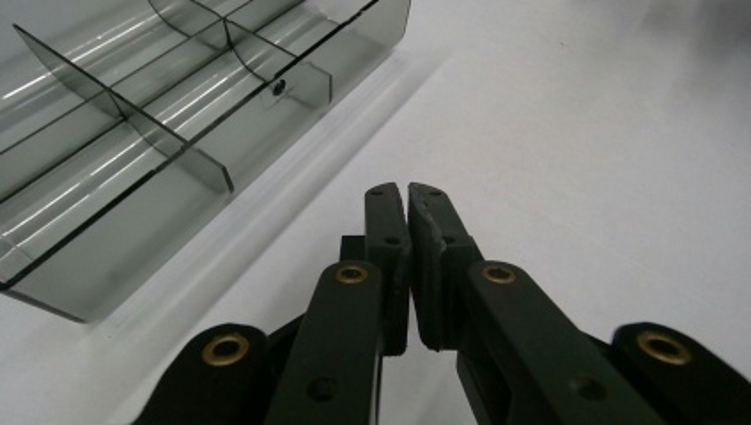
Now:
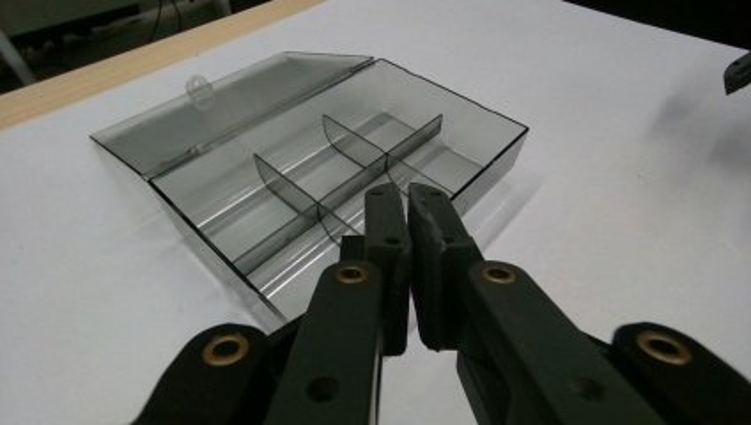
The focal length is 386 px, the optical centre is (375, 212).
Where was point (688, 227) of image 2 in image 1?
[614, 101]
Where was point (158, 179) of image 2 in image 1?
out of view
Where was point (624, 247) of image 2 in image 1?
[540, 128]
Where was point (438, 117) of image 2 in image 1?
out of view
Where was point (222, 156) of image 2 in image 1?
out of view
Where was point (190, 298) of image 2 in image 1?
out of view
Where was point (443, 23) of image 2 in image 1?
out of view
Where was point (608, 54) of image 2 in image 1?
out of view
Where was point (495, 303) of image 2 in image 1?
on the gripper
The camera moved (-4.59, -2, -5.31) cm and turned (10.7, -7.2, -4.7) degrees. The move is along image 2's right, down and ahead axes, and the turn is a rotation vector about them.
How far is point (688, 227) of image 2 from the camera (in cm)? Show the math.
Same point in image 1: (614, 101)
Lens distortion: small
With the camera's turn undone = (614, 101) rotated by (-10.7, 7.2, 4.7) degrees = (684, 192)
Parallax in y = 192 − 227 = -35 px
Pixels from centre = 192 − 212 = -20 px
Depth = (focal length × move down − pixels from centre × move ahead) ÷ parallax = (386 × (-2) − (-20) × (-5.31)) ÷ (-35) = (-772 − 106.2) ÷ (-35) = -878.2 ÷ (-35) = 25.1 cm
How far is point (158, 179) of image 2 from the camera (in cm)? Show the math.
Same point in image 1: out of view, so can't triangulate
Depth by eye ≈ 20.1 cm
